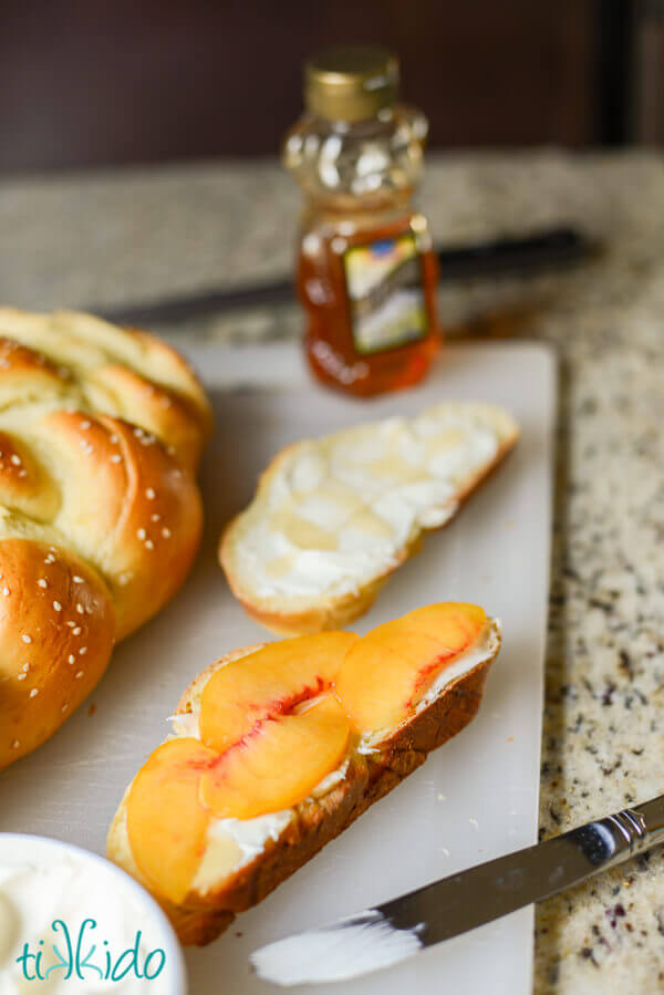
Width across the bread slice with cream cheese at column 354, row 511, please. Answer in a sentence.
From the image, the width of the bread slice with cream cheese at column 354, row 511 is estimated at 6.0 cm.
